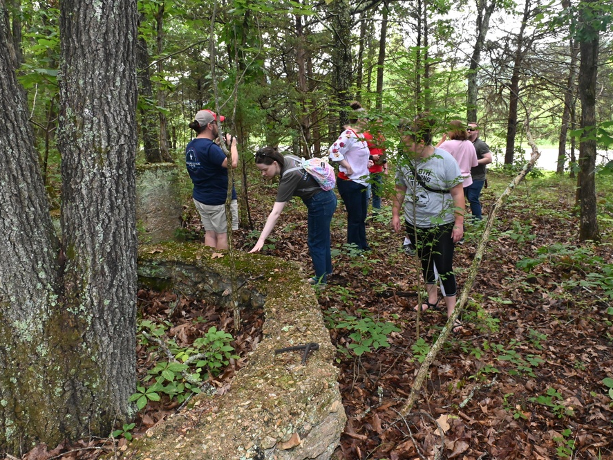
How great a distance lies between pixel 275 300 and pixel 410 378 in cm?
142

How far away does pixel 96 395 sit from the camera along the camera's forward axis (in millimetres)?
2438

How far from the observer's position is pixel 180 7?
220 inches

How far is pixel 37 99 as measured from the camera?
17.7ft

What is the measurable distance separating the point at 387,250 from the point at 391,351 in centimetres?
247

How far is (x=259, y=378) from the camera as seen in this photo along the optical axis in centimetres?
249

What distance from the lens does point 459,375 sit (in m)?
3.44

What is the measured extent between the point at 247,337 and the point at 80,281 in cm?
155

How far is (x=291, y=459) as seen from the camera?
83.8 inches

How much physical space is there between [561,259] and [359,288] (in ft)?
10.1

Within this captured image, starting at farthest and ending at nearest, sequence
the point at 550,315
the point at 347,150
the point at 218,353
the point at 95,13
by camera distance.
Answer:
the point at 347,150 → the point at 550,315 → the point at 218,353 → the point at 95,13

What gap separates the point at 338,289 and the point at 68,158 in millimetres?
3156

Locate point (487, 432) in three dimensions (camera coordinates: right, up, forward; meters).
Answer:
(1.40, -1.56, 2.88)

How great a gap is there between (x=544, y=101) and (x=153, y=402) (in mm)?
16936

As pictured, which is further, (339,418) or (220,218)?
(220,218)

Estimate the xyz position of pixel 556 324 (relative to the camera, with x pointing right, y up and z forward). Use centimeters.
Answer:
(283, -106, 419)

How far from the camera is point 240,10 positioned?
3.57 m

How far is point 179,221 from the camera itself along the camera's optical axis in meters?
6.25

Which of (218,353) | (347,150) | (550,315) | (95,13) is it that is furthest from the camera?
(347,150)

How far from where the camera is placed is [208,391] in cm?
266

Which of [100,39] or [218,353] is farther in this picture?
[218,353]

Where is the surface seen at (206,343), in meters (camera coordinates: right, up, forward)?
(-0.82, -0.93, 3.16)

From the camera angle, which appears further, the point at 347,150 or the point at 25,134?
the point at 347,150
